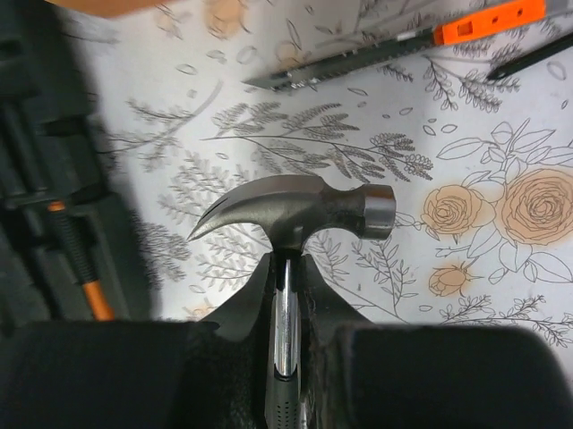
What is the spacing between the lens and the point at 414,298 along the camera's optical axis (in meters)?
0.192

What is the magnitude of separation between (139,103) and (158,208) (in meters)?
0.057

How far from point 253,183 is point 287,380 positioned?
0.225 feet

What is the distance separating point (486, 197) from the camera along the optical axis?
169 mm

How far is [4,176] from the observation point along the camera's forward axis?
0.579 feet

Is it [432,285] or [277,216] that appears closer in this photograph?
[277,216]

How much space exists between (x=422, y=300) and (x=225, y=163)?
13.0 cm

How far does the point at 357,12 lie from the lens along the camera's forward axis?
0.151 m

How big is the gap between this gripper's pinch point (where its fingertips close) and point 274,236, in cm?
2.1

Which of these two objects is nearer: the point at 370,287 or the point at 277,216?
the point at 277,216

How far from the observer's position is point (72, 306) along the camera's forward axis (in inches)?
7.76

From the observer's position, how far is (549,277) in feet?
0.581

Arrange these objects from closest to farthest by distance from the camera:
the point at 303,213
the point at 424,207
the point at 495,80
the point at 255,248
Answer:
the point at 303,213 → the point at 495,80 → the point at 424,207 → the point at 255,248

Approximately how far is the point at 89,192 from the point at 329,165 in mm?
120

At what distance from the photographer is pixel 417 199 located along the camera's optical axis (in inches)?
6.85

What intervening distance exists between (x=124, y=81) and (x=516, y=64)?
182mm

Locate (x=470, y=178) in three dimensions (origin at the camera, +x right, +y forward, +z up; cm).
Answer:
(8.7, 16.7, 1.9)

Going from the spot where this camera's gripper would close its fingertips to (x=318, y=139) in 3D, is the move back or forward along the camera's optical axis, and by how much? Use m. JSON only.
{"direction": "forward", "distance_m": 0.022}

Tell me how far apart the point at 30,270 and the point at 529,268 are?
10.65 inches

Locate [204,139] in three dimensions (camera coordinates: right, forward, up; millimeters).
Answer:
(-44, 180, 41)

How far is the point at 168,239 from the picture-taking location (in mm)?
203

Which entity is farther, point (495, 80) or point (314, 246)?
point (314, 246)

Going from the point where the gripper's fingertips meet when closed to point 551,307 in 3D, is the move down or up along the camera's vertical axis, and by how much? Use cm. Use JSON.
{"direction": "down", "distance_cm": 2.8}

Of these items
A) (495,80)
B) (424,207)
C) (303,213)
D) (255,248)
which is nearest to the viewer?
(303,213)

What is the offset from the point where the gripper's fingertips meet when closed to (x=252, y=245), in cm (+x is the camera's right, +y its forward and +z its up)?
(-2.0, 4.7, 0.4)

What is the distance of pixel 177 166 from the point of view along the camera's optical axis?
18.7 cm

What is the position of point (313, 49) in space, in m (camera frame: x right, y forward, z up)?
(0.011, 0.158, 0.077)
